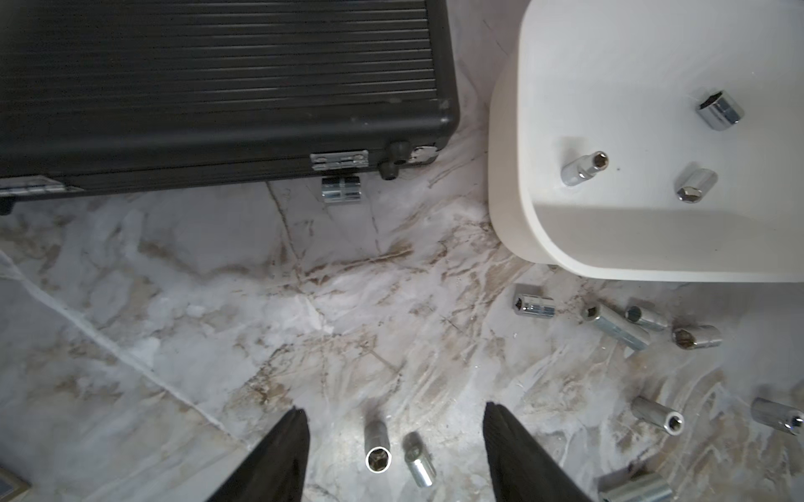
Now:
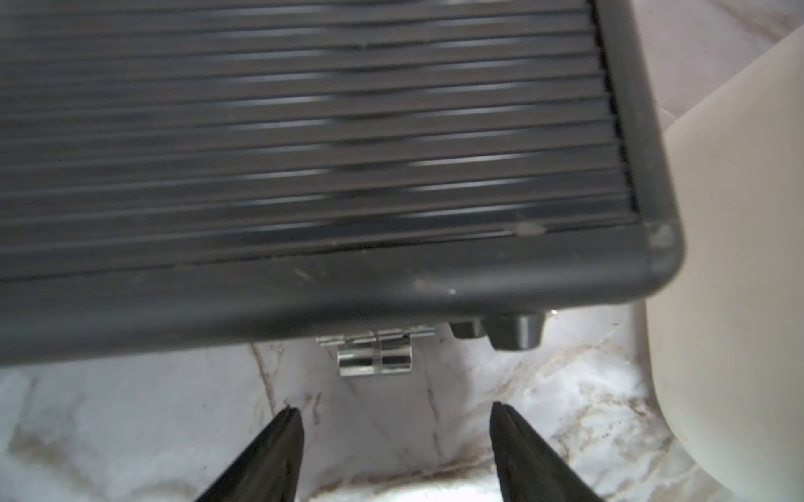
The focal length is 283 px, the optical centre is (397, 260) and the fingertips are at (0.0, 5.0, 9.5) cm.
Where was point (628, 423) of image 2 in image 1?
[479, 235]
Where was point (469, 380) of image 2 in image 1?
[394, 213]
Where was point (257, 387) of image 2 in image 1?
[277, 216]
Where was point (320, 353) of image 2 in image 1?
[311, 198]
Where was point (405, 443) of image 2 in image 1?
[360, 245]
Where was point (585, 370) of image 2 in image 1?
[457, 208]
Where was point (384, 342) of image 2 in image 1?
[345, 173]
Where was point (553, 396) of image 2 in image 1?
[439, 221]
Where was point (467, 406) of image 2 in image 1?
[393, 226]
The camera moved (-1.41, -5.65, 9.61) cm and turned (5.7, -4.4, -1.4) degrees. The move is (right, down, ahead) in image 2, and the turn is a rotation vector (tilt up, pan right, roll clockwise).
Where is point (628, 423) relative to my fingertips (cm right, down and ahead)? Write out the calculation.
Match in image 1: (479, 235)
Lens distortion: small, but non-square pixels can throw off triangulation
Estimated depth: about 11.2 cm
Right of the camera: about 9.2 cm
Down from the camera: about 6.0 cm
Offset = (right, down, depth) - fingertips = (9.2, 6.0, 11.2) - (0.0, 5.0, 9.5) = (9.2, 1.0, 1.7) cm
Between the fingers? no
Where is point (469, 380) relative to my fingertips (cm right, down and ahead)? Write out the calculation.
Match in image 1: (394, 213)
Lens distortion: small
Corrected for the turn = (394, 213) rotated by (-5.7, 4.4, 1.4) degrees = (416, 242)
Shift in y = 242 - 380 = -138 px
Pixels from centre = 242 - 260 = -18 px
Depth = (focal length * move down - pixels from centre * move ahead) / shift = (283 * (-5.65) - (-18) * 9.61) / (-138) = (-1598.95 - (-172.98)) / (-138) = -1425.97 / (-138) = 10.3 cm
Right of the camera: about 2.6 cm
Down from the camera: about 4.1 cm
Offset = (right, down, depth) - fingertips = (2.6, 4.1, 10.3) - (0.0, 5.0, 9.5) = (2.6, -0.9, 0.8) cm
Between the fingers? maybe
